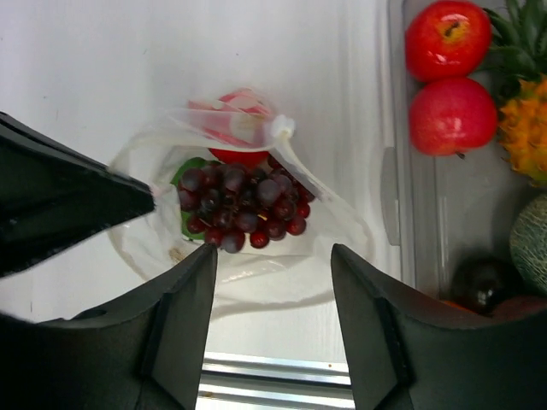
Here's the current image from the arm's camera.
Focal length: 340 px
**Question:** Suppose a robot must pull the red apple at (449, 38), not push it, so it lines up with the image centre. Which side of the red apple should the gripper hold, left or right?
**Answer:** left

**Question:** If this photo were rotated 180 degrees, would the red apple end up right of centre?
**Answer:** no

